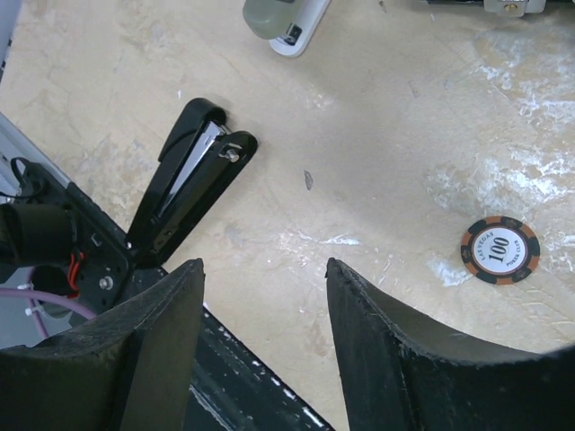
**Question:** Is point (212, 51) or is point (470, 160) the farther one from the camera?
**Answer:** point (212, 51)

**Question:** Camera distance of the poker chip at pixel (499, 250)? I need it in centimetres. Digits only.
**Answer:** 23.0

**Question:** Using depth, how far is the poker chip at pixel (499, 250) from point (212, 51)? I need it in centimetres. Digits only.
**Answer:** 26.0

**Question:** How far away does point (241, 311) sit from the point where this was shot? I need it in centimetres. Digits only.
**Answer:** 31.5

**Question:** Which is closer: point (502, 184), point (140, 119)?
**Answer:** point (502, 184)

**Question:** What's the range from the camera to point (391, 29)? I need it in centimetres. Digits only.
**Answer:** 25.8

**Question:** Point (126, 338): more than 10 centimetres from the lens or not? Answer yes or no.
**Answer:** No.

